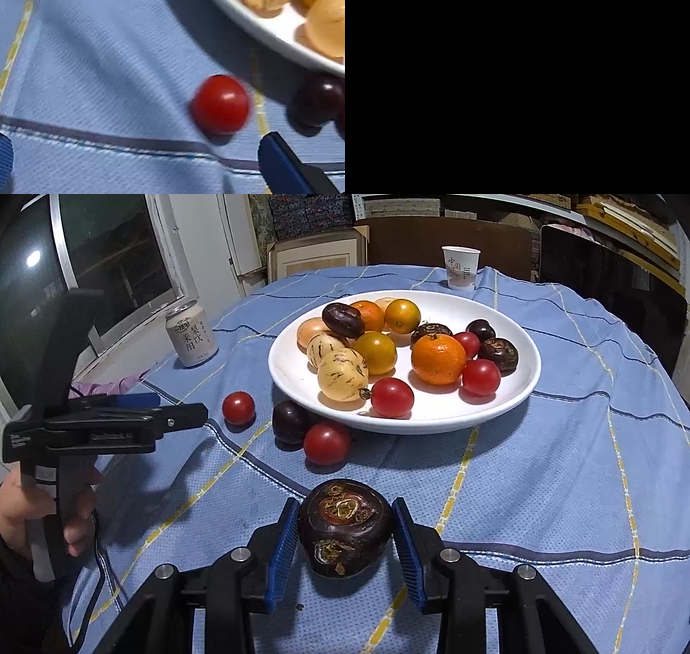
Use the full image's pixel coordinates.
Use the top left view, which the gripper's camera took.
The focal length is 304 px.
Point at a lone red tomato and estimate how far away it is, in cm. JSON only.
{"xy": [220, 105], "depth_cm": 13.9}
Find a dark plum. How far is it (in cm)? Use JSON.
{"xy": [319, 100], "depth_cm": 14.0}
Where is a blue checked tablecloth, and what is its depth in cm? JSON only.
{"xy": [90, 23], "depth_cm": 18.5}
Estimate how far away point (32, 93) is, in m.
0.161
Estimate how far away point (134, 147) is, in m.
0.145
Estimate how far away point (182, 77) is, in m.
0.172
